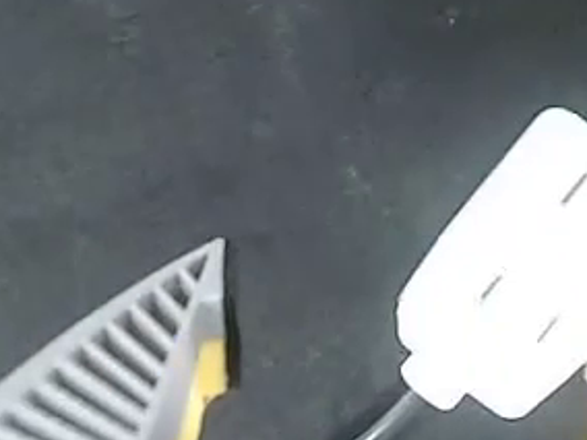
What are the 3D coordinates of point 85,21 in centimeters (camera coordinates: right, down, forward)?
(-3.9, -3.7, 17.3)

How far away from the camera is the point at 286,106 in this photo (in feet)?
0.57

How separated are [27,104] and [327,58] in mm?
58

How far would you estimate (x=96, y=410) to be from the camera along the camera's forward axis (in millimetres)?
98

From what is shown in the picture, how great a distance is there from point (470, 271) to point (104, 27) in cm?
8.0

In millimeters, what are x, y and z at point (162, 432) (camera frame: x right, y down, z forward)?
(-14, 22, 100)

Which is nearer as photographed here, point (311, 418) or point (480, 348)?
point (480, 348)

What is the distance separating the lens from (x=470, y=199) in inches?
6.87

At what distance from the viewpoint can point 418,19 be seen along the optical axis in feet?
0.55

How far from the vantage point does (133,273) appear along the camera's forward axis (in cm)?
18.4

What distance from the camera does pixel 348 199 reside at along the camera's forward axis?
0.18m

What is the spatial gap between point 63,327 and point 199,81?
5.6 cm

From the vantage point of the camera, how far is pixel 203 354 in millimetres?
116

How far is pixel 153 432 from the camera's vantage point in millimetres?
97

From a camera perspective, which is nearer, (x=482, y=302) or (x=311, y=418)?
(x=482, y=302)

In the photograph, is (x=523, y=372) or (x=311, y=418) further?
(x=311, y=418)

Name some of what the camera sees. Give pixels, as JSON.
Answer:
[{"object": "two-slot socket", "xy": [544, 263]}]

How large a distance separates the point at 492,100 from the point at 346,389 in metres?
0.06
